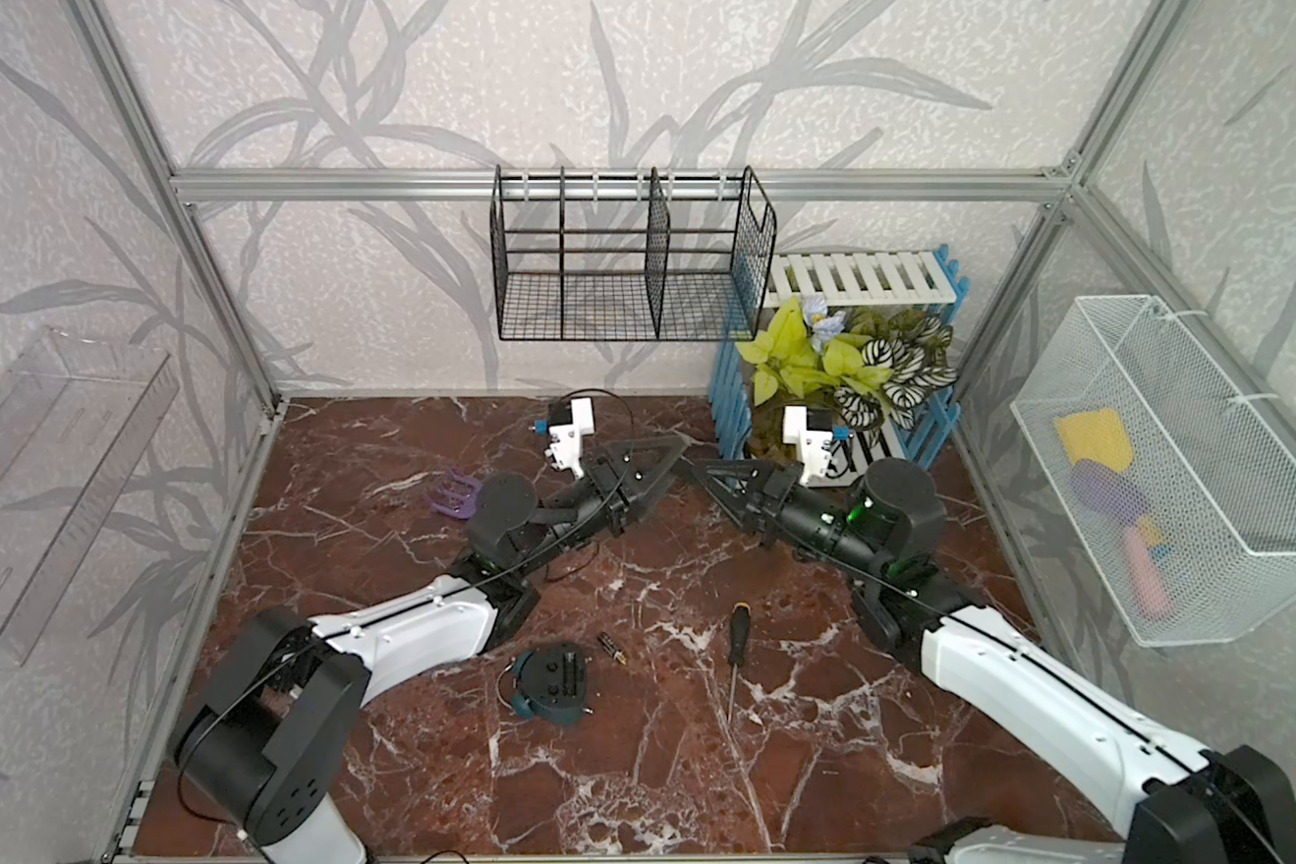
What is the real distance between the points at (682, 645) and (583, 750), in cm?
18.8
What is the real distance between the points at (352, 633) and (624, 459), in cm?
29.9
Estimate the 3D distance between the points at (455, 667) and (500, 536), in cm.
37.8
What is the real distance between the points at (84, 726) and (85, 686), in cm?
4.7
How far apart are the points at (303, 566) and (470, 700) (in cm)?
31.6
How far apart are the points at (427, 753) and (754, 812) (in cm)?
38.2
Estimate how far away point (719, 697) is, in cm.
90.0
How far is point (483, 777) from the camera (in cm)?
84.0
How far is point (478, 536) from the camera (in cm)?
62.2
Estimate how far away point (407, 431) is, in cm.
118.9
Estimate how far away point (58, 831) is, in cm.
78.5
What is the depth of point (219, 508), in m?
1.13
